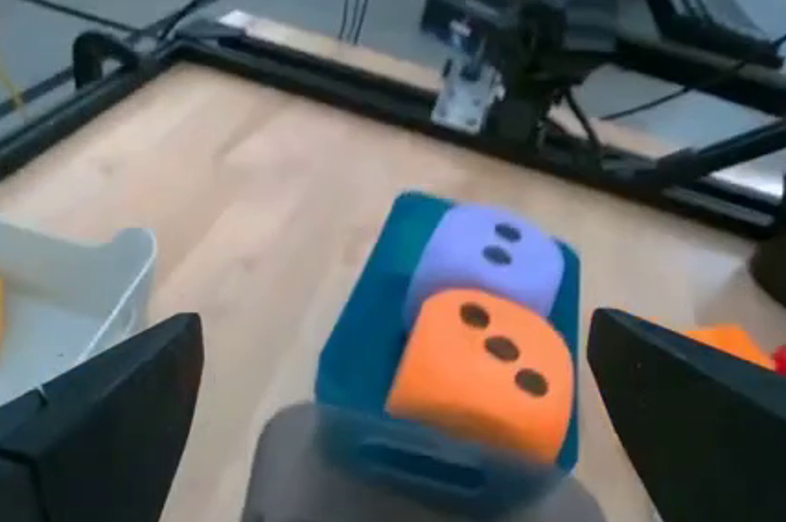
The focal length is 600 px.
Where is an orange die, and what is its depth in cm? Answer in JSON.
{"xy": [483, 385], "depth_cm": 26.9}
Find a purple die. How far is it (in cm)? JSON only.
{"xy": [490, 254], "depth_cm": 35.0}
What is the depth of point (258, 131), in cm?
56.6
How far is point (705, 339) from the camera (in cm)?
40.2
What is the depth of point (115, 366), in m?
0.081
